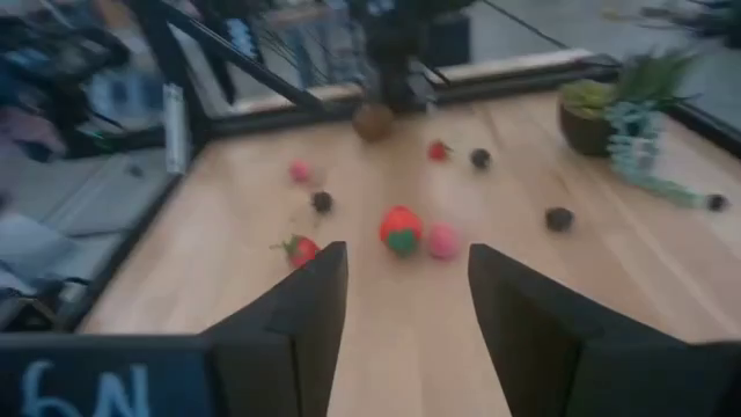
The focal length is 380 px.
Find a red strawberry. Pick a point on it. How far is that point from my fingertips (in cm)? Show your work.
Where the fingertips would meet: at (405, 270), depth: about 10.9 cm
Red strawberry: at (401, 227), depth: about 35.0 cm
Forward = object depth - fingertip depth = 35.0 - 10.9 = 24.1 cm
Right of the fingertips: about 1.9 cm
Down from the fingertips: about 0.1 cm
Straight-line distance = sqrt(forward^2 + right^2 + down^2) = sqrt(24.1^2 + 1.9^2 + 0.1^2) = 24.2 cm
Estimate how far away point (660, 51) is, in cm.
39.5
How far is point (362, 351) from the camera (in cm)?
29.1
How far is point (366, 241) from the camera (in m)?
0.39
